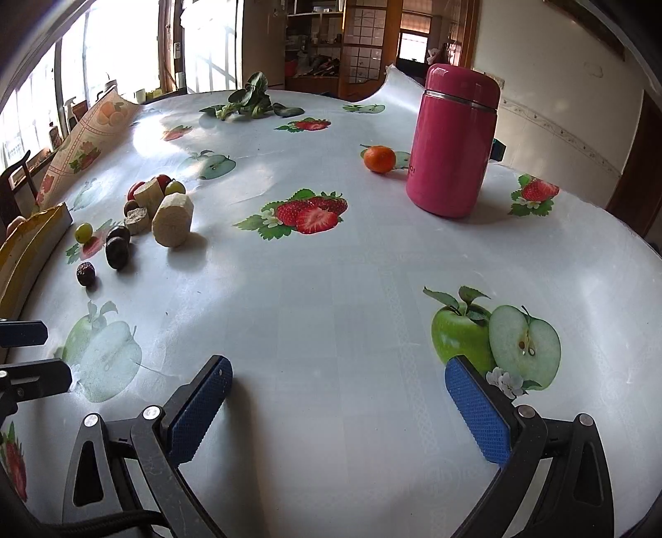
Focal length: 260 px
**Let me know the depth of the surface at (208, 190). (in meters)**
0.243

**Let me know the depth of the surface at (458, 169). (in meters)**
0.172

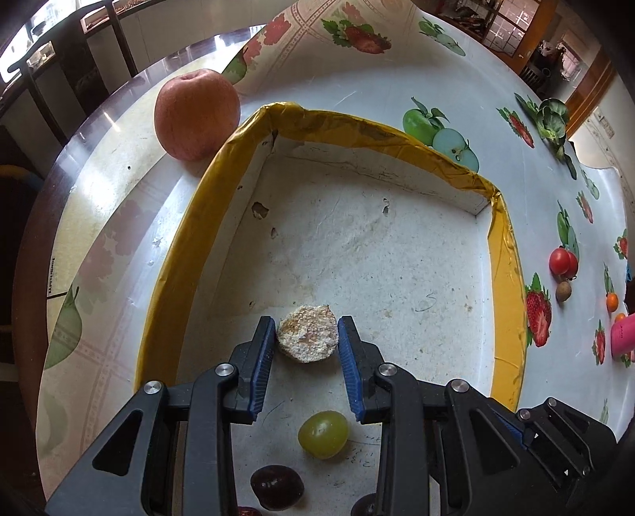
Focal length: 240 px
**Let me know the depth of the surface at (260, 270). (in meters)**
0.137

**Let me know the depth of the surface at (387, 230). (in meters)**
0.156

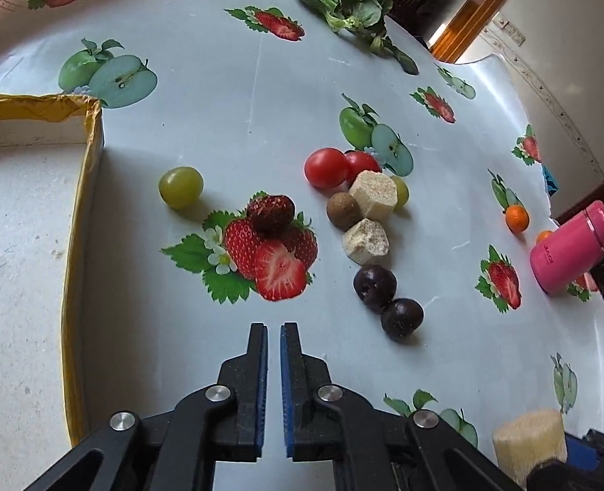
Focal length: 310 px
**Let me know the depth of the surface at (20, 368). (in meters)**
0.092

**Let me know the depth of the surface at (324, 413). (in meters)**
0.072

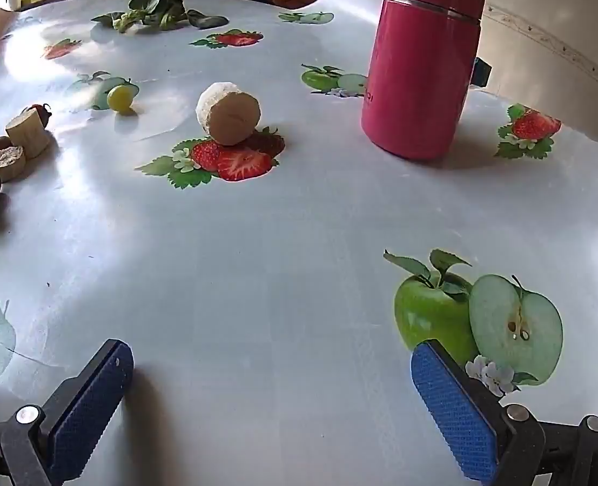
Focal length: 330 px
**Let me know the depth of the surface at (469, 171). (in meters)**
0.206

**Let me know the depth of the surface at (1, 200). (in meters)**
0.161

